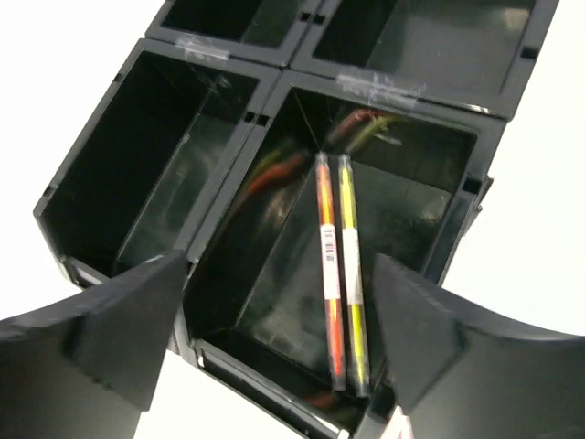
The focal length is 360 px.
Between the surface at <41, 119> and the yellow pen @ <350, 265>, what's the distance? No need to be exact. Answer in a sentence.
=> The direct distance between the surface at <41, 119> and the yellow pen @ <350, 265> works out to 0.34 m.
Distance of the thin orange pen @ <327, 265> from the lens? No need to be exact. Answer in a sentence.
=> The picture puts the thin orange pen @ <327, 265> at a depth of 0.23 m.
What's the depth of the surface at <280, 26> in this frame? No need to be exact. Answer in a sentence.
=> The camera is separated from the surface at <280, 26> by 0.32 m.
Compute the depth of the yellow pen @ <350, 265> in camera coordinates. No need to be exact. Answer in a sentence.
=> The yellow pen @ <350, 265> sits 0.23 m from the camera.
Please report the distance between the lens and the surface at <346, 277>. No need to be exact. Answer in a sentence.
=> The camera is separated from the surface at <346, 277> by 0.23 m.
